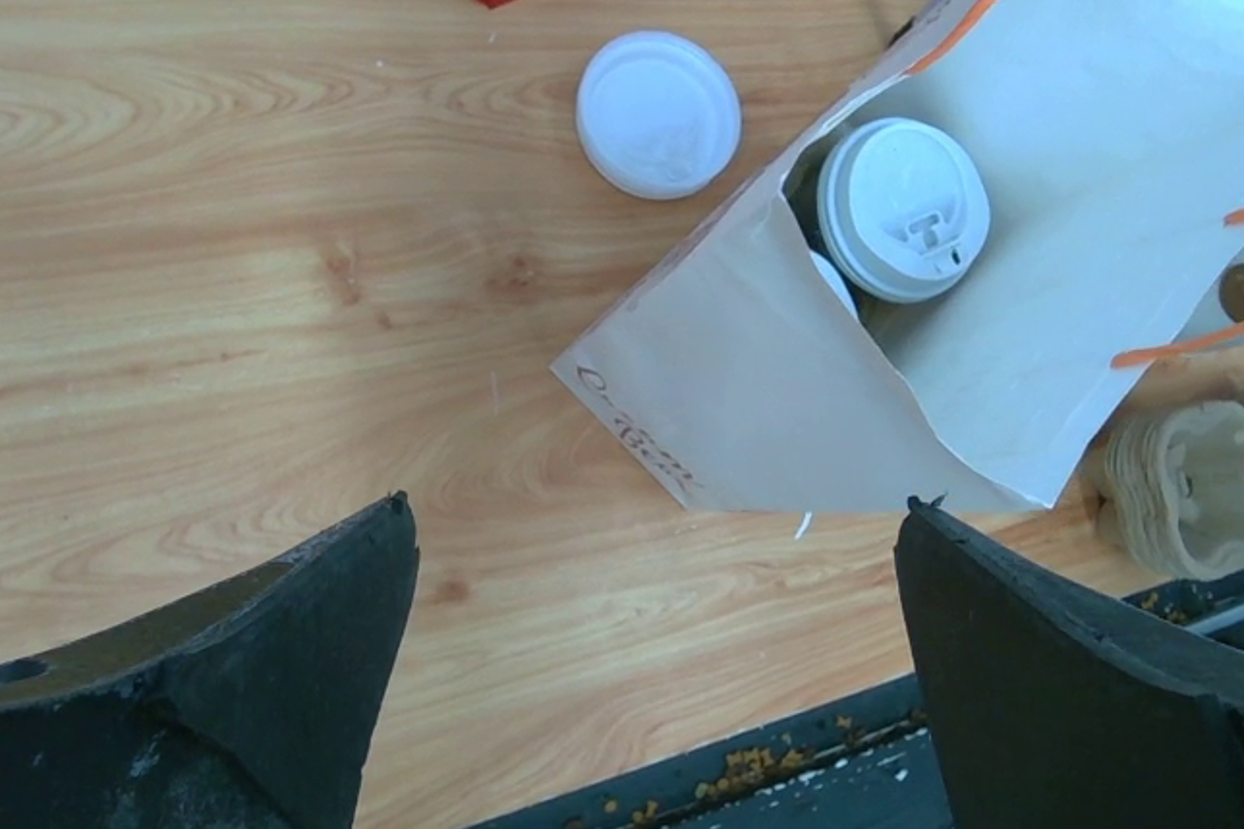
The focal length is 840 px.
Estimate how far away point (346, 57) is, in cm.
43.6
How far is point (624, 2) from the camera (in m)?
0.496
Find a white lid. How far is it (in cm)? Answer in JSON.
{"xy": [657, 103], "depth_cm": 46.7}
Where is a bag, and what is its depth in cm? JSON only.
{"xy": [1129, 89], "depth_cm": 33.4}
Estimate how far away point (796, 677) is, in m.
0.484
